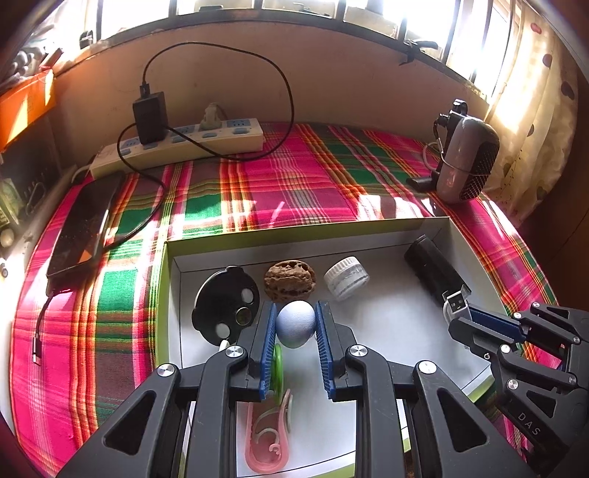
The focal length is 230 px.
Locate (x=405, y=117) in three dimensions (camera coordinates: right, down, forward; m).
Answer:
(0.249, -0.298, 0.403)

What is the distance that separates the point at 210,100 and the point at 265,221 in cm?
27.6

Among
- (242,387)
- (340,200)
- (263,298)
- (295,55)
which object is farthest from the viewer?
(295,55)

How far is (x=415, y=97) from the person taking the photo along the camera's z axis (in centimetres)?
36.3

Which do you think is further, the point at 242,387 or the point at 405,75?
the point at 405,75

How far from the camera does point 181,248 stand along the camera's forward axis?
13.3cm

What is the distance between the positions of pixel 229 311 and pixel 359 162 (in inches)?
10.88

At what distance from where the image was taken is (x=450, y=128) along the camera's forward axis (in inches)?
8.69

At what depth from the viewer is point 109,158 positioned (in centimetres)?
21.6

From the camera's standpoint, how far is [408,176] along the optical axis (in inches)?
11.86

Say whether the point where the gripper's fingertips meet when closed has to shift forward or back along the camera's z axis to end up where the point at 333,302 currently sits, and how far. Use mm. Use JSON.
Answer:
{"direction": "forward", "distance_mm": 23}

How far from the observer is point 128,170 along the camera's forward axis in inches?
8.96

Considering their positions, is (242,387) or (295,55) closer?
(242,387)

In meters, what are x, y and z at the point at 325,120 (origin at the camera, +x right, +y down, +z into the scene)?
(0.061, -0.253, 0.388)

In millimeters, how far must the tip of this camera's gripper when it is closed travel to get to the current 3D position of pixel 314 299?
27

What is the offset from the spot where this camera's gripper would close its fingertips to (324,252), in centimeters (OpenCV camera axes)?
(2.3, -3.2, 4.4)

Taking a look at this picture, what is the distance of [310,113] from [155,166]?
28.8cm

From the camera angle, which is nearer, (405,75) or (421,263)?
(421,263)

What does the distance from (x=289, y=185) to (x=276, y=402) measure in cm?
20.6

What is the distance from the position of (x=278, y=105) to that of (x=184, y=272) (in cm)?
33.9

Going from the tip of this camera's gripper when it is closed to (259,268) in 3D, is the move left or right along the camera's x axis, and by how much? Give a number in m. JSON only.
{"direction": "left", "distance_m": 0.025}

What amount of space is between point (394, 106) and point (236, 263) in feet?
1.518

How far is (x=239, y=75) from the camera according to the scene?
28.3 cm

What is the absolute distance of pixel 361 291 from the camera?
0.162 metres

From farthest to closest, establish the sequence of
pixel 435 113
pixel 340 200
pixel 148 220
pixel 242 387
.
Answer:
pixel 435 113, pixel 340 200, pixel 148 220, pixel 242 387

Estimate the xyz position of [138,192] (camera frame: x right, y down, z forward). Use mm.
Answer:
(-182, -67, 213)

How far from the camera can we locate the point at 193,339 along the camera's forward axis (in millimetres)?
124
